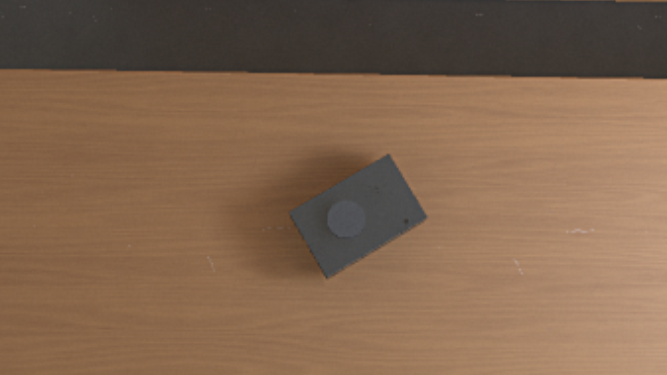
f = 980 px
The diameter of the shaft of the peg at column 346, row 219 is 0.04 m.
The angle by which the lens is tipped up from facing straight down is 8°.
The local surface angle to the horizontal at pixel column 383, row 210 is 0°.
